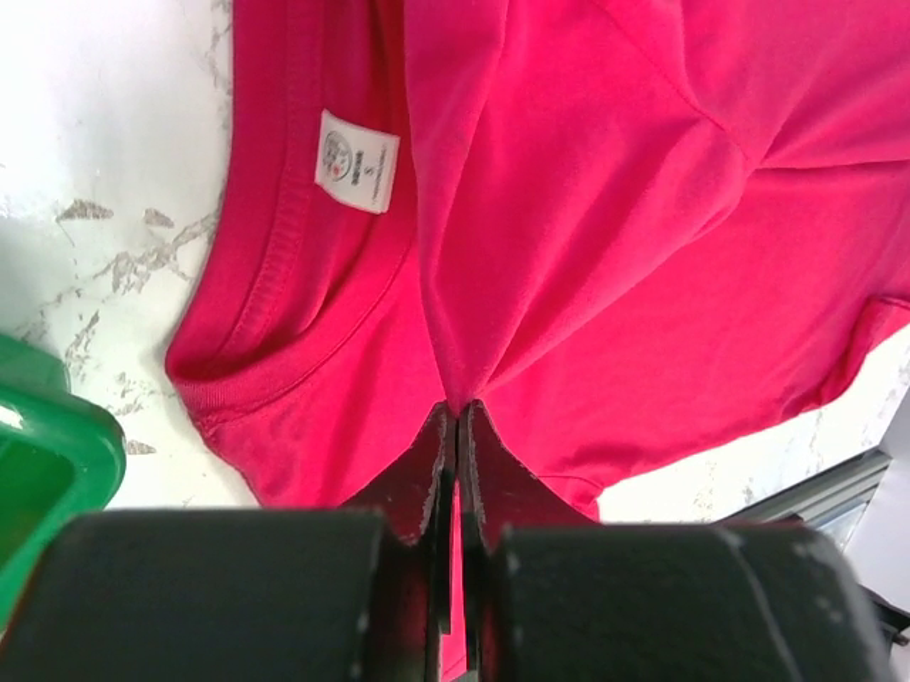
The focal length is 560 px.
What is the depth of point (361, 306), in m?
0.229
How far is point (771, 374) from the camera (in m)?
0.439
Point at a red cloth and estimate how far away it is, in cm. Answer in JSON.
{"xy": [640, 245], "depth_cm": 22.8}
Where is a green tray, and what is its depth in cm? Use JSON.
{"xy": [61, 444], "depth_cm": 13.7}
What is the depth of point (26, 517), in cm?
14.9
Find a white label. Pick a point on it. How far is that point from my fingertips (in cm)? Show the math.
Where the fingertips would meet: pixel (457, 413), depth ≈ 14.9 cm
White label: pixel (356, 162), depth ≈ 18.5 cm
Forward = object depth − fingertip depth = 18.5 − 14.9 = 3.6 cm
Right of the fingertips ≈ -3.4 cm
Down from the fingertips ≈ -7.9 cm
Distance = √(forward² + right² + down²) = √(3.6² + (-3.4)² + (-7.9)²) = 9.3 cm
